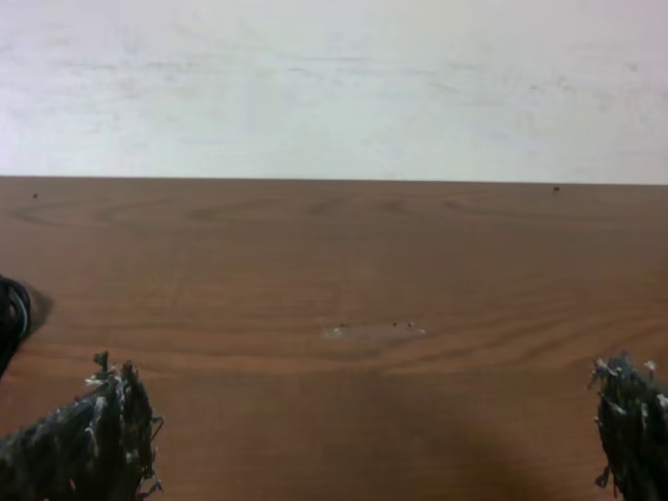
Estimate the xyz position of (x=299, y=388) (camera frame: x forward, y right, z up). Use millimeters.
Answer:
(310, -23, -94)

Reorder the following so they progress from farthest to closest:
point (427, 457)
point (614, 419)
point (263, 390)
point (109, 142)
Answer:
point (109, 142) > point (263, 390) > point (427, 457) > point (614, 419)

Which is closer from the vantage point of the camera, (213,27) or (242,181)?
(213,27)

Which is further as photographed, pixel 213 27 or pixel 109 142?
pixel 109 142

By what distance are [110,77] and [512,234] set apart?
1.629 ft

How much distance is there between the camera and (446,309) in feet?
1.25

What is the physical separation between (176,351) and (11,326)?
0.12 m

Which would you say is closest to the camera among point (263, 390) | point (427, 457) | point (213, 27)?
point (427, 457)

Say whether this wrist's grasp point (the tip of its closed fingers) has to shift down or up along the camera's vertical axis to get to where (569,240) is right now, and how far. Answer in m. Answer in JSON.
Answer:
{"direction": "up", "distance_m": 0.046}

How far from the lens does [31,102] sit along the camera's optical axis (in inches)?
21.81

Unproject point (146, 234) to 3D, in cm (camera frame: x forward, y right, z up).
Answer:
(49.1, -19.7, 1.7)

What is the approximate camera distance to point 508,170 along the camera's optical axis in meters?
0.61

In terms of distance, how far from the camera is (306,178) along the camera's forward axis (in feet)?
2.00

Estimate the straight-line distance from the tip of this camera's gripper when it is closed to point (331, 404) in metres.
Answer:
0.21

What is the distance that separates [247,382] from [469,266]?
0.24 m

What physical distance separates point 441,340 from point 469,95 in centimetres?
34.6

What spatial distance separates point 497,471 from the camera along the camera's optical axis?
0.26 metres

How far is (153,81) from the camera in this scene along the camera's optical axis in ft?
1.78

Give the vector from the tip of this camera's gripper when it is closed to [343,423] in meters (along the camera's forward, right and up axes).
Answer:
(0.192, 0.000, -0.075)

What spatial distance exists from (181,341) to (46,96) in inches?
15.31

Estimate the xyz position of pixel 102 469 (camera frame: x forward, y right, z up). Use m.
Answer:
(0.084, -0.042, -0.040)

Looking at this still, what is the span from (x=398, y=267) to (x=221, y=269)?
16.8 centimetres

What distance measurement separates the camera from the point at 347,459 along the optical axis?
0.868 ft

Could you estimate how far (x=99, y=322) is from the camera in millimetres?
373

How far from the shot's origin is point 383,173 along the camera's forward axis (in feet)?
2.00

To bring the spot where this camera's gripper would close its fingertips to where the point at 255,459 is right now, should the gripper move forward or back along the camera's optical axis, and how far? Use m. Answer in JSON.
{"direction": "forward", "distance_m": 0.172}

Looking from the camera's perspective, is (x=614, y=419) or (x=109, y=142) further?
(x=109, y=142)
